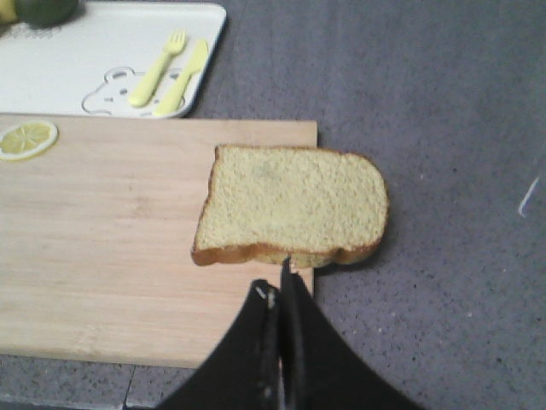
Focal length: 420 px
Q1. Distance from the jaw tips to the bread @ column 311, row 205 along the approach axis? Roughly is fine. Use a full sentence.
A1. Along the tool axis, the bread @ column 311, row 205 sits beyond the tool tip by 20 cm.

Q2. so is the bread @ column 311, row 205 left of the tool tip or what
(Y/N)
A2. N

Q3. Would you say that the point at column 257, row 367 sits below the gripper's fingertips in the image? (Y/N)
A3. Y.

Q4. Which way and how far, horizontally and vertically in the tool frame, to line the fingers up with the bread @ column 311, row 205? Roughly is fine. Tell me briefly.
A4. The gripper should go 3 cm right and 5 cm down.

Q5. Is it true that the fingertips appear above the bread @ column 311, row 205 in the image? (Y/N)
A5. N.

